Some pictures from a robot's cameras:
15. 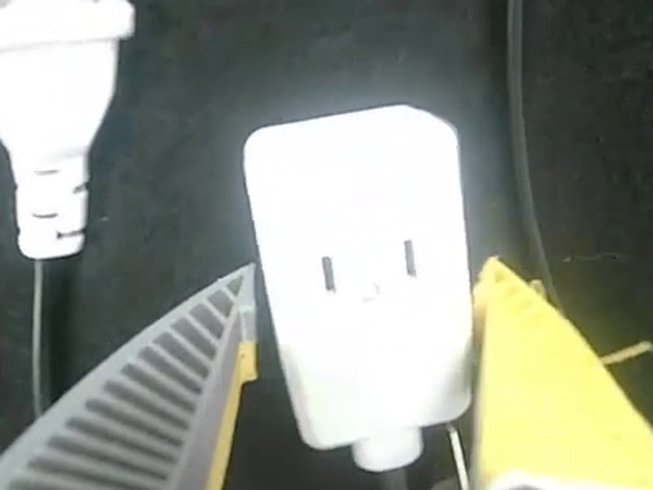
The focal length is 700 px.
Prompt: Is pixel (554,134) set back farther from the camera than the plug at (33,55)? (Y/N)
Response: Y

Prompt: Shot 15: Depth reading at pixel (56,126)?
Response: about 10.7 centimeters

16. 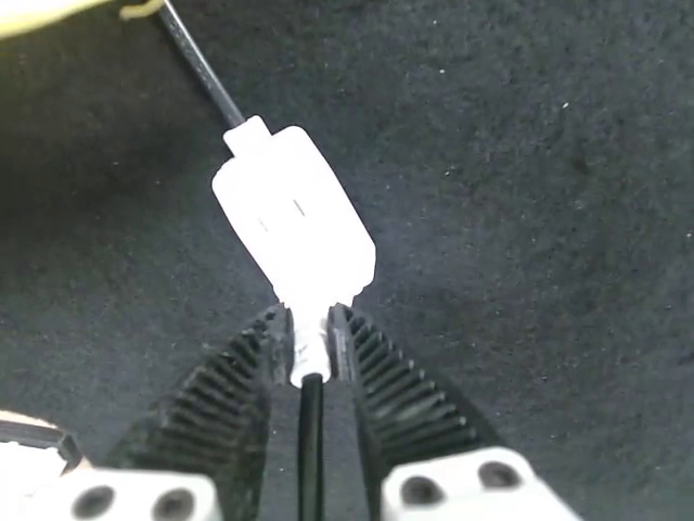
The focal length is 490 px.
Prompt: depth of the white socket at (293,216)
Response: about 13.7 centimeters

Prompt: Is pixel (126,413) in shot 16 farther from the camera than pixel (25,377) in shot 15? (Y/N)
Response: Y

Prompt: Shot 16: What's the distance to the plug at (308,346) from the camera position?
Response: about 12.3 centimeters

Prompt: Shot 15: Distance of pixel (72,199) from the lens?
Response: about 11.5 centimeters

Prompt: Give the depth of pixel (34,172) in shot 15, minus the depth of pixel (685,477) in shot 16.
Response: -10.2 centimeters

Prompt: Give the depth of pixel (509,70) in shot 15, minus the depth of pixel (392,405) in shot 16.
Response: 2.6 centimeters

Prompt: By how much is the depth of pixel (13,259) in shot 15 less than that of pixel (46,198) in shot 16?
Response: 3.4 centimeters

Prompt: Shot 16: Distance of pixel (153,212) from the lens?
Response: about 15.5 centimeters

